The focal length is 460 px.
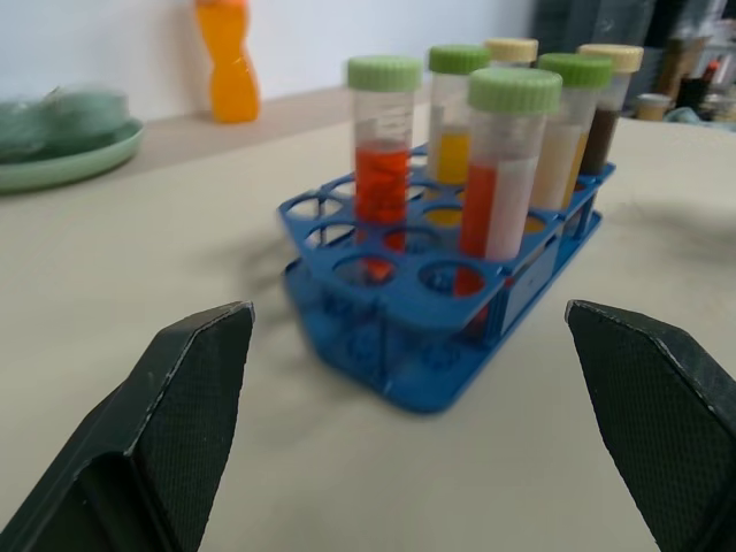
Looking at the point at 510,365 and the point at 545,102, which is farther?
the point at 510,365

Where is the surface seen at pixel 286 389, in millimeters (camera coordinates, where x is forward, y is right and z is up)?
(193, -34, -48)

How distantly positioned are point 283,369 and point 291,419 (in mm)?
29

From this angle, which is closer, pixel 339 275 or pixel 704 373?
pixel 704 373

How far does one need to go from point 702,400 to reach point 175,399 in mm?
74

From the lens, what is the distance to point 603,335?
87mm

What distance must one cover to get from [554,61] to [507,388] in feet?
0.51

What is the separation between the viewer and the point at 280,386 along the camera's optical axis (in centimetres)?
19.4

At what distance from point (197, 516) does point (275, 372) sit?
13.2cm

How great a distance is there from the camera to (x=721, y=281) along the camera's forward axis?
0.889ft

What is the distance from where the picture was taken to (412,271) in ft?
0.63

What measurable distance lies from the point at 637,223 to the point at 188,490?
35.9 centimetres

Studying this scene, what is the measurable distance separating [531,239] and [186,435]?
18.9cm

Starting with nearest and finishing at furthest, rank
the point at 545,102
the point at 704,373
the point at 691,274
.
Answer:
the point at 704,373 < the point at 545,102 < the point at 691,274

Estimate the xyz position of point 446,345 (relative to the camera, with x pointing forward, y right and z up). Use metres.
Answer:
(0.212, 0.037, -0.032)

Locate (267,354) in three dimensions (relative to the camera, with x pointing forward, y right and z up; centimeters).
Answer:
(21.2, -4.7, -3.6)

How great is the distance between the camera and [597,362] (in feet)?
0.29

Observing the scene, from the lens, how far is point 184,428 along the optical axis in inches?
2.66

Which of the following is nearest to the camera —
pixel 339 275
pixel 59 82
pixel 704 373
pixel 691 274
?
pixel 704 373

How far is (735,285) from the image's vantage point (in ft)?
0.87

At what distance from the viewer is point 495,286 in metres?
0.18

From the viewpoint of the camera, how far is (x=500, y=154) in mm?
177

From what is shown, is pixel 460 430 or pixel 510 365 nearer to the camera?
pixel 460 430
